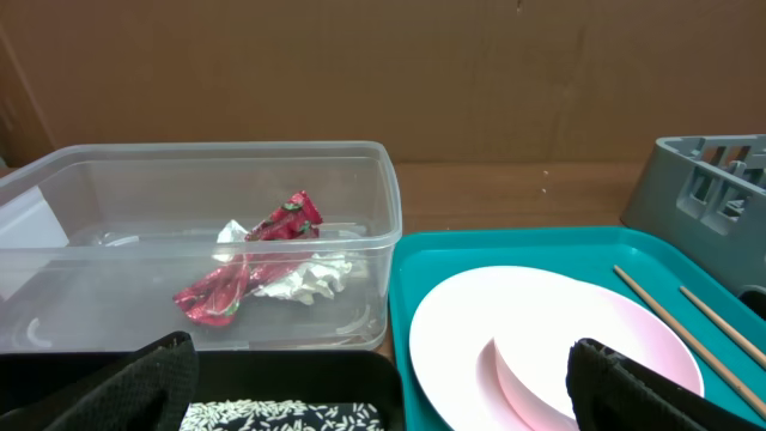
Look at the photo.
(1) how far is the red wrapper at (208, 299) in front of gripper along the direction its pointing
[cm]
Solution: About 14.0 cm
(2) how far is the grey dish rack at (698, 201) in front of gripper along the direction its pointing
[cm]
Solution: About 28.2 cm
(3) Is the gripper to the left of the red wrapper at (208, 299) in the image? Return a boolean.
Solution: False
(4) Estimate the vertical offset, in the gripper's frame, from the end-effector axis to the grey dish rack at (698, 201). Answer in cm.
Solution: Down: 8.4 cm
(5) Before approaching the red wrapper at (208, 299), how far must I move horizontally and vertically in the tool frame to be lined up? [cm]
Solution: Left: 11.8 cm; down: 9.4 cm
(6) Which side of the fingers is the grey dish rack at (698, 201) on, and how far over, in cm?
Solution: Right: 31.4 cm
